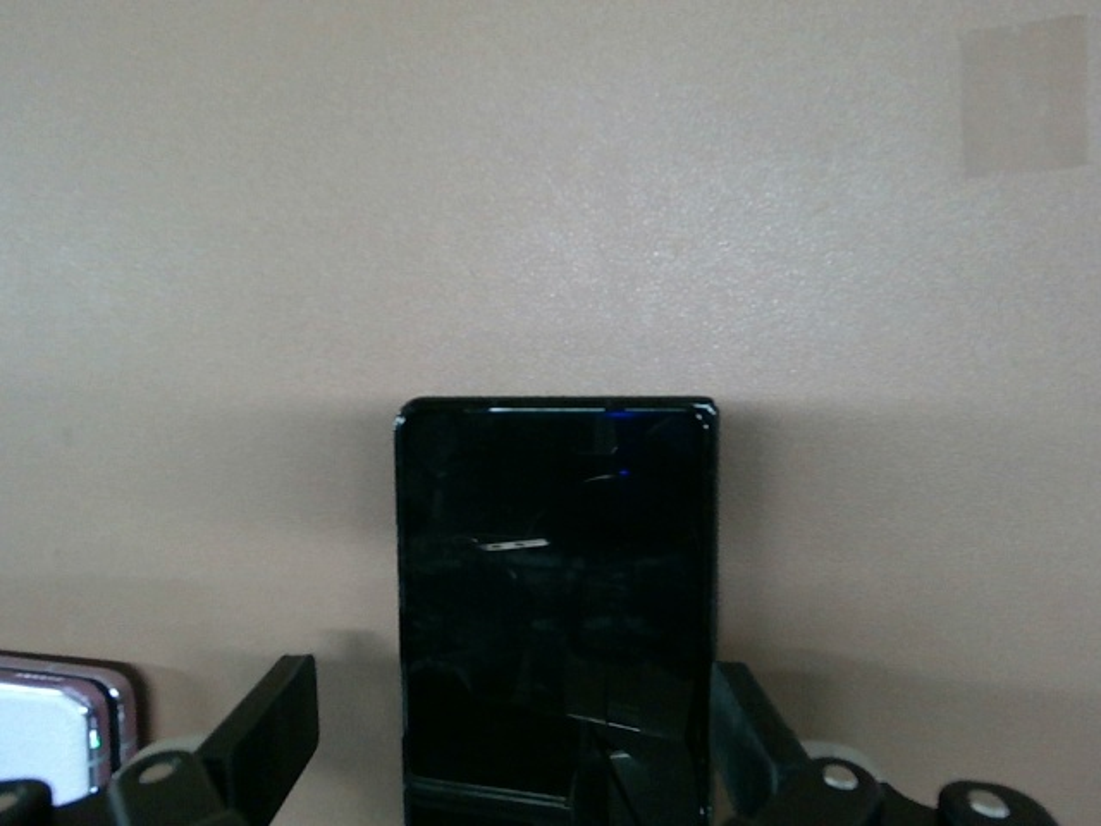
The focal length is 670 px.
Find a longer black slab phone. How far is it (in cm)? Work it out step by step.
Position in the image: (556, 603)
Opposite edges: (399, 611), (716, 611)
Size in the image = 716 - 399 = 317 px
Physical size: about 6.7 cm
Depth = focal length * physical size / size in the image = 670 * 6.7 / 317 = 14.2 cm
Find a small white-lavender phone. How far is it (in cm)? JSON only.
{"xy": [61, 728], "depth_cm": 16.2}
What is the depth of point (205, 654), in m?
0.167
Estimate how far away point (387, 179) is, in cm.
14.9
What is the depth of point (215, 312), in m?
0.158
